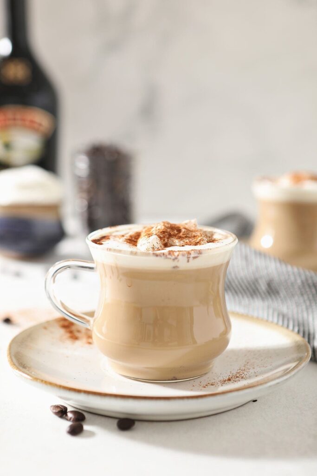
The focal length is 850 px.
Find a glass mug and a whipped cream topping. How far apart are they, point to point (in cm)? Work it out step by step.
Glass mug: at (155, 307), depth ≈ 49.3 cm
Whipped cream topping: at (162, 237), depth ≈ 50.6 cm
Offset across the image ≈ 4.1 cm
Depth offset = 50.6 - 49.3 = 1.3 cm
Total distance = √(offset across the image² + depth offset²) = √(4.1² + 1.3²) = 4.3 cm
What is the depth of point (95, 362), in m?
0.517
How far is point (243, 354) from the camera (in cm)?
52.3
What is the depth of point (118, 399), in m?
0.441
